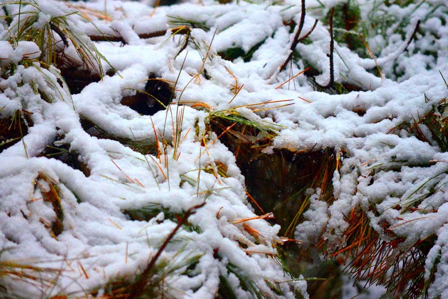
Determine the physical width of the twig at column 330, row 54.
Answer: 0.6cm
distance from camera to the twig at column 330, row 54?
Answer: 57.6cm
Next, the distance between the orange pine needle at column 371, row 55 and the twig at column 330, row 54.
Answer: 10.0cm
